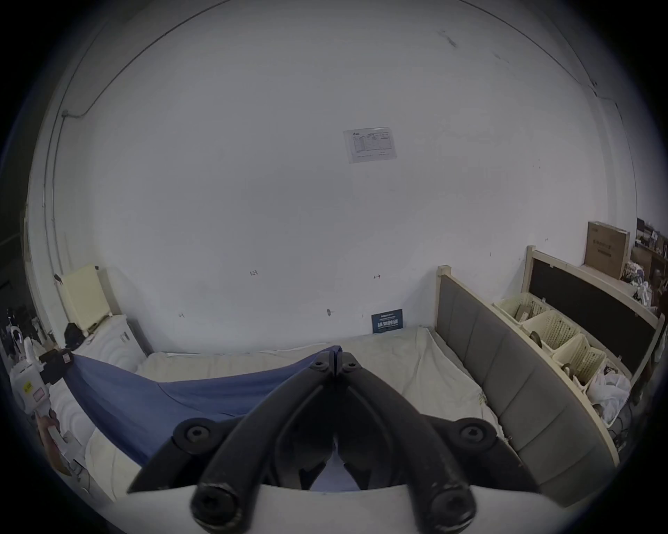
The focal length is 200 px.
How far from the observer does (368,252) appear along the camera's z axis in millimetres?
933

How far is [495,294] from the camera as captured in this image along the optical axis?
1028 mm

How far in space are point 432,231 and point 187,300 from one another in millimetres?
1461

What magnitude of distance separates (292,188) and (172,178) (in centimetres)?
71.7

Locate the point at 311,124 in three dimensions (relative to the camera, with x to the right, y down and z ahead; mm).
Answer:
(-101, -646, 744)

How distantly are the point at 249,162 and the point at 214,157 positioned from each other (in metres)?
0.202

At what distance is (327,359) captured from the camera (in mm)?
100

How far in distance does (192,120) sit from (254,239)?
78.8cm

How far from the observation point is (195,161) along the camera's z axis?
76.1 cm

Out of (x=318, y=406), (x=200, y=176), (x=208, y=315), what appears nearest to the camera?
(x=318, y=406)

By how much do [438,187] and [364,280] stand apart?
59.9 cm

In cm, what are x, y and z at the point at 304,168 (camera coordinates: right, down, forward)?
(-13.1, -44.3, 80.7)

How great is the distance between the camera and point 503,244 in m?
0.930

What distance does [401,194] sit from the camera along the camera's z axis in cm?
85.1

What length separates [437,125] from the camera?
2.419 feet

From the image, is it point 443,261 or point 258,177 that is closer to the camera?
point 258,177

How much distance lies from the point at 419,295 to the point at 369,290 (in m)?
0.286

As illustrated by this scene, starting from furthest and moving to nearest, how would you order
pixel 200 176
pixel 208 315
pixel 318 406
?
pixel 208 315, pixel 200 176, pixel 318 406

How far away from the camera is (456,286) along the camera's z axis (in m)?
0.755

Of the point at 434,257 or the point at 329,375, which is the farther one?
the point at 434,257

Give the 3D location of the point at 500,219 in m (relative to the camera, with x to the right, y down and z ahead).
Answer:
(0.996, -0.285, 0.884)

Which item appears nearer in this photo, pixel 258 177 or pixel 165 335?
pixel 258 177

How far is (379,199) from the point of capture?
858 mm
